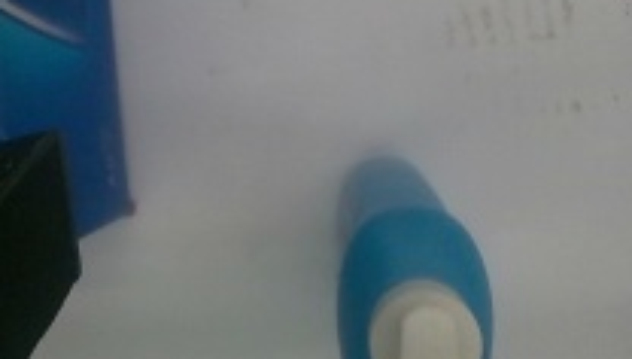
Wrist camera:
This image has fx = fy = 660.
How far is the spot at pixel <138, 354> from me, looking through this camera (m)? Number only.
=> 0.388
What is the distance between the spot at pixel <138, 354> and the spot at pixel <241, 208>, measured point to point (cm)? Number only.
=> 10.4
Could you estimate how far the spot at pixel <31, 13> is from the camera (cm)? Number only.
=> 26.0
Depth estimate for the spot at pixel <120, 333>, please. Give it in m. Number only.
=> 0.385
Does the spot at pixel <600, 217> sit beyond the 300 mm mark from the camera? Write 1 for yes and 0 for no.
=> 1
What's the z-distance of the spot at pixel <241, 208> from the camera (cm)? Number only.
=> 37.5
